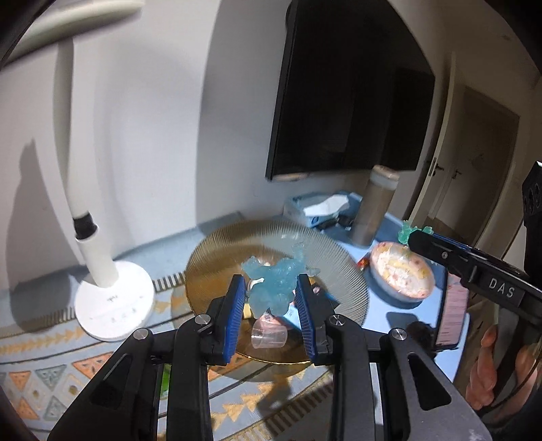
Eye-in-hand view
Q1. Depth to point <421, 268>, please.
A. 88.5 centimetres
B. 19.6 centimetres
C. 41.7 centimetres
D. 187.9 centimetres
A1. C

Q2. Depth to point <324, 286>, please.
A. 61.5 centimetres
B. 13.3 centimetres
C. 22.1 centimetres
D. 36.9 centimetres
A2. D

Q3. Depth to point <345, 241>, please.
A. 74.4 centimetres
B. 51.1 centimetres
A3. B

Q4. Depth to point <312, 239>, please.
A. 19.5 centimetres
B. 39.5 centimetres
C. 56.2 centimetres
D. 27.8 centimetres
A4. B

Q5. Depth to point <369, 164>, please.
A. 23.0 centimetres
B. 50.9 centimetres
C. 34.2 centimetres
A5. B

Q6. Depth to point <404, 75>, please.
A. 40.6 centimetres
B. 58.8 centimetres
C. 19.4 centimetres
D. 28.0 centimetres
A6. A

